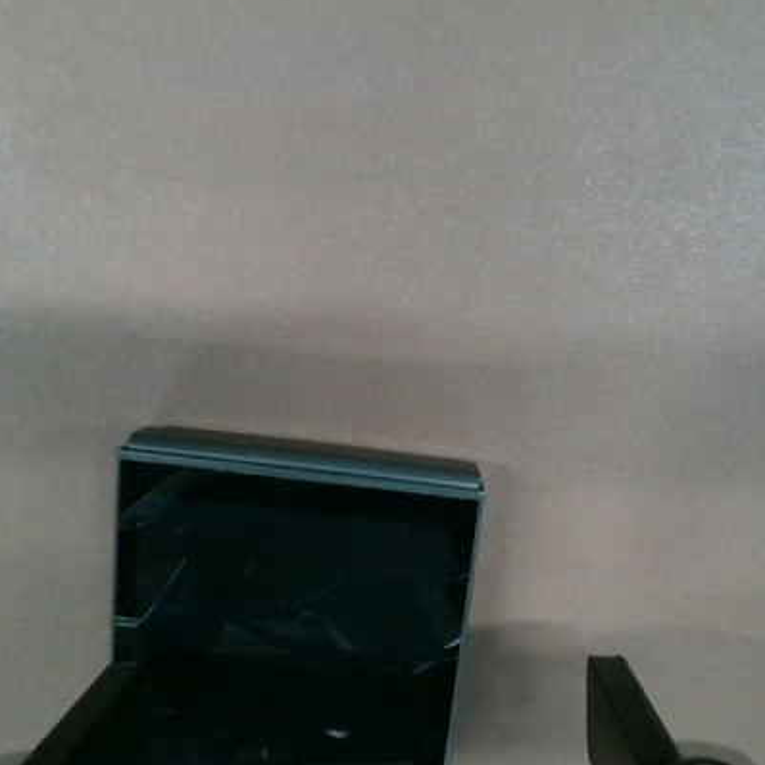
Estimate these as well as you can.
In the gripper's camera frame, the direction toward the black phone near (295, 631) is up.
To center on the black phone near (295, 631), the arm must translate left.
